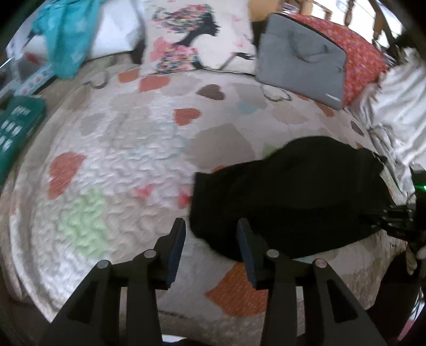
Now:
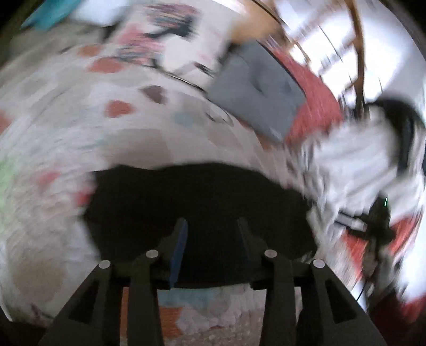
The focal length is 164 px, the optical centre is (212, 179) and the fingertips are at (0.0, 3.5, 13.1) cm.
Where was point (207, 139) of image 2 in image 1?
[275, 120]
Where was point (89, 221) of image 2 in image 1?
[195, 219]
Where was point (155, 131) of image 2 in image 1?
[227, 125]
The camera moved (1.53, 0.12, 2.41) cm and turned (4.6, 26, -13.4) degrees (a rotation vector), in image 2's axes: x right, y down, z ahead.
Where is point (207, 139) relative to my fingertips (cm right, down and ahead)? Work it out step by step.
In image 1: (275, 120)
Lens distortion: too large to triangulate
Estimated depth: about 34.9 cm
Right of the camera: about -1.0 cm
Down from the camera: about -8.8 cm
From the fingertips = (right, down, depth) - fingertips = (-1.0, -8.8, 34.9) - (0.0, 3.5, 13.1) = (-1.0, -12.3, 21.8) cm
Would closing now pinch that exact spot? no
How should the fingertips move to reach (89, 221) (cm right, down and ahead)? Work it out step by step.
In image 1: (195, 219)
Lens distortion: too large to triangulate
Estimated depth: about 12.6 cm
Right of the camera: about -12.2 cm
Down from the camera: about 4.2 cm
From the fingertips = (right, down, depth) - fingertips = (-12.2, 4.2, 12.6) - (0.0, 3.5, 13.1) = (-12.2, 0.7, -0.5) cm
Would closing now pinch that exact spot? no
